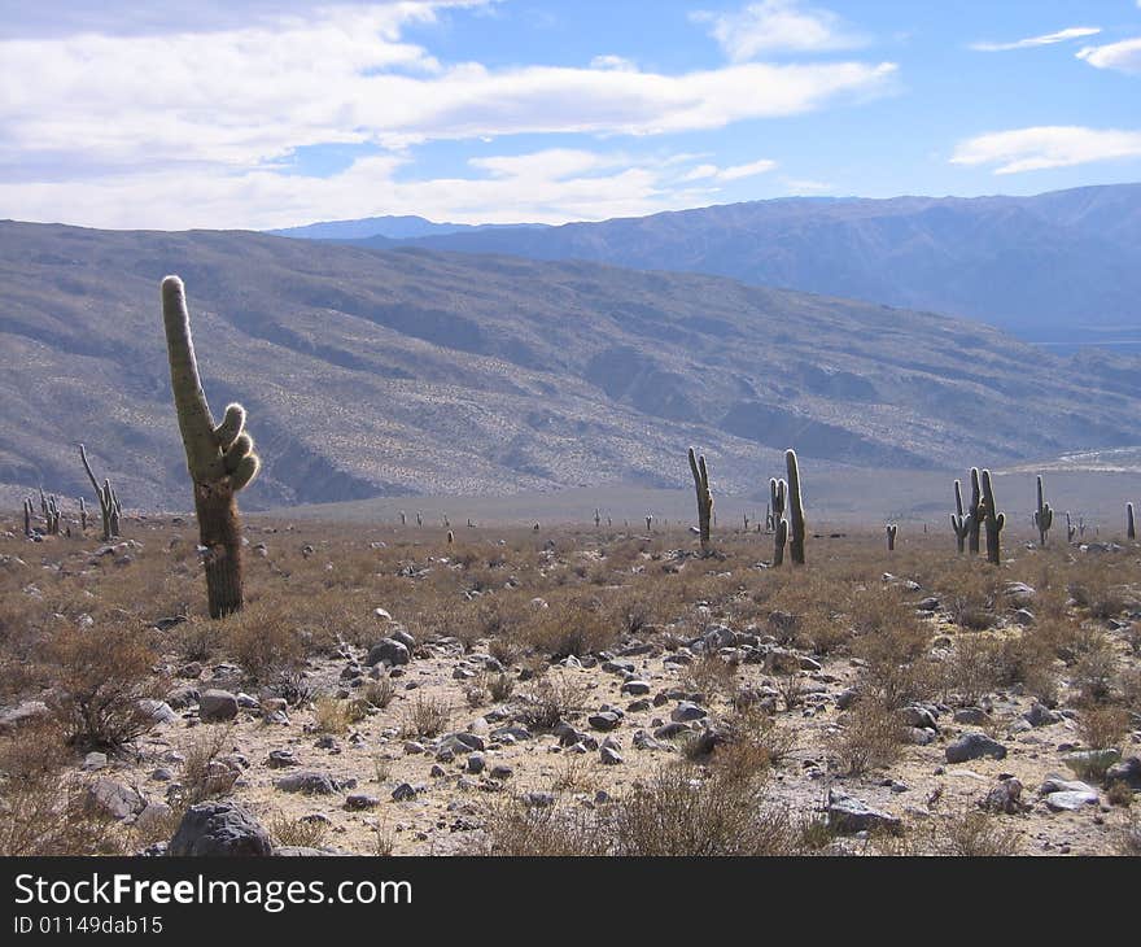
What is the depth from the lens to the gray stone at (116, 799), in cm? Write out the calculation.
Edges: (87, 789), (144, 809)
Physical size parallel to the image plane: about 34.0 cm
Apparent size = sqrt((144 - 87)^2 + (809 - 789)^2) = 60 px
Focal length: about 1160 px
Depth = focal length * physical size / apparent size = 1160 * 34.0 / 60 = 657.3 cm
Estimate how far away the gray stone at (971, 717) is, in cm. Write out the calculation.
Edges: (953, 715), (990, 719)
Physical size parallel to the image plane: about 28.8 cm
Apparent size = sqrt((990 - 953)^2 + (719 - 715)^2) = 37 px
Depth = focal length * physical size / apparent size = 1160 * 28.8 / 37 = 902.9 cm
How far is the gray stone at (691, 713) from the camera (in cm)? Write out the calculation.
Edges: (671, 712), (707, 712)
Physical size parallel to the image plane: about 28.2 cm
Apparent size = 707 - 671 = 36 px
Depth = focal length * physical size / apparent size = 1160 * 28.2 / 36 = 908.7 cm
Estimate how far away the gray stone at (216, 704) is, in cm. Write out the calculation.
Edges: (198, 706), (239, 706)
Physical size parallel to the image plane: about 31.8 cm
Apparent size = 239 - 198 = 41 px
Depth = focal length * physical size / apparent size = 1160 * 31.8 / 41 = 899.7 cm
